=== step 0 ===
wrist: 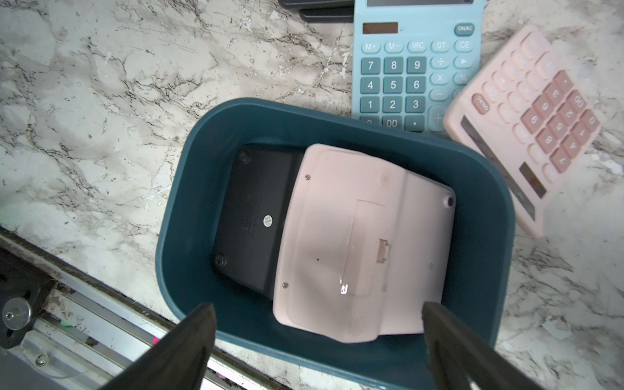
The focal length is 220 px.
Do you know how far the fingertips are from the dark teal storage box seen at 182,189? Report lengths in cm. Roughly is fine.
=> roughly 14 centimeters
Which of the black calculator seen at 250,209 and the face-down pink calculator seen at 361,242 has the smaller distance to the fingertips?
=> the face-down pink calculator
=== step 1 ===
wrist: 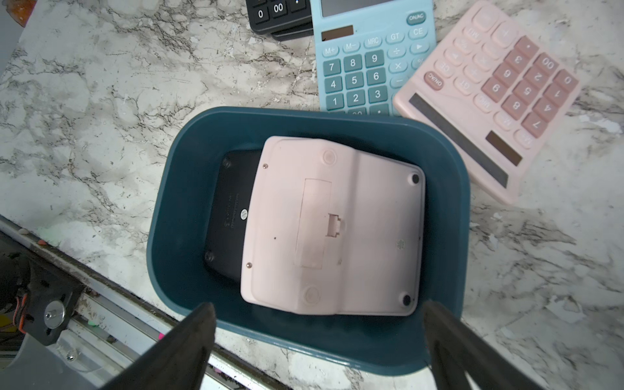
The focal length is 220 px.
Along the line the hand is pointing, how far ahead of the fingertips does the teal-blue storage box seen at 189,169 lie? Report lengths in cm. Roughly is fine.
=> roughly 14 centimeters
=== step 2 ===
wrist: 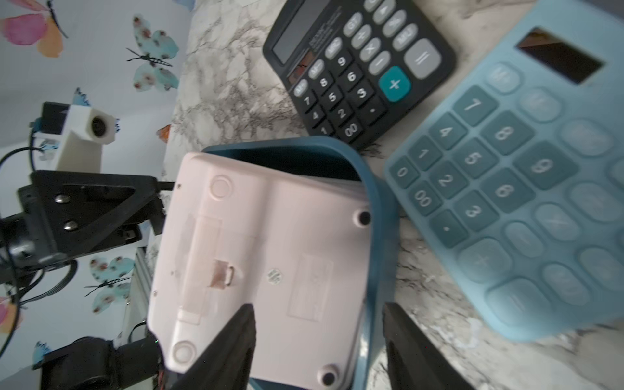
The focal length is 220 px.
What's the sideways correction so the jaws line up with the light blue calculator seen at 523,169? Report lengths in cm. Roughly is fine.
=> right by 10 centimeters
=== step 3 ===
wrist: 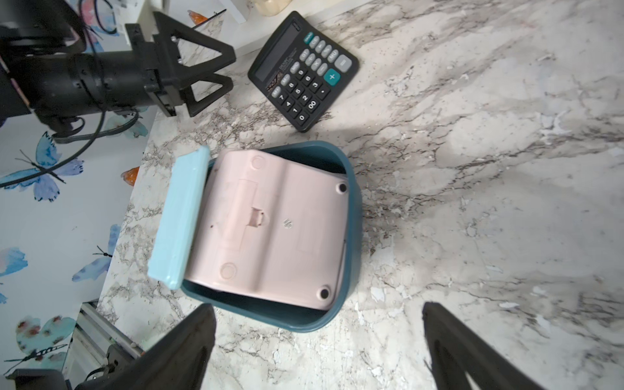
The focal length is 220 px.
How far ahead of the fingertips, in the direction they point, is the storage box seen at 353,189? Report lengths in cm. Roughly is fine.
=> roughly 11 centimeters
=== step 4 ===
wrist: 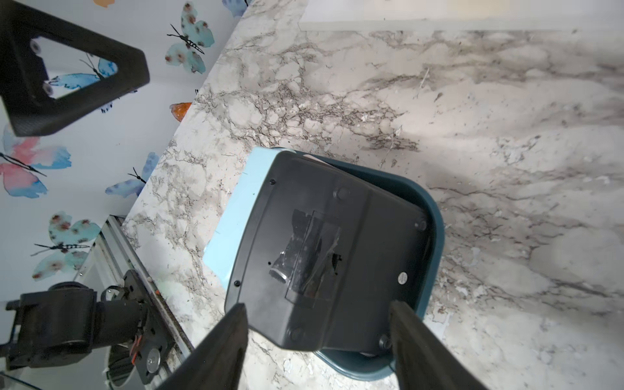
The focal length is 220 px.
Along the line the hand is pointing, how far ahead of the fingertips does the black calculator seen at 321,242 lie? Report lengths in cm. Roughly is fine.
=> roughly 5 centimeters
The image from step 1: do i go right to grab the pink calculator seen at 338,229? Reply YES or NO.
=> YES
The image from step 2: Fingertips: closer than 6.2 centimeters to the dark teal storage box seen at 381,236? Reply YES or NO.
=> YES
